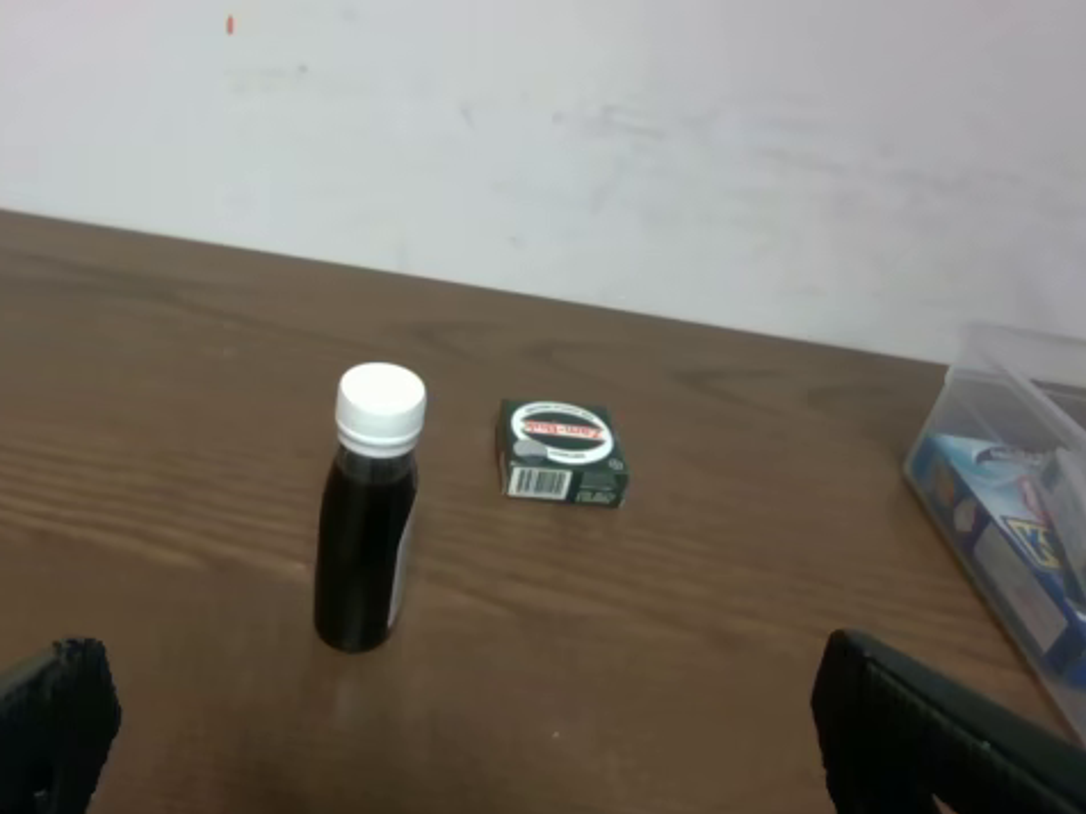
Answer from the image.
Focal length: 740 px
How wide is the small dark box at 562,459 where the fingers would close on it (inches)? 2.6
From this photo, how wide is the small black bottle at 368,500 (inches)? 1.3
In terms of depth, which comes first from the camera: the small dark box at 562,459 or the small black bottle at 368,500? small black bottle
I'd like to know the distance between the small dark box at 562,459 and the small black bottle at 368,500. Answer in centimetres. 14.9
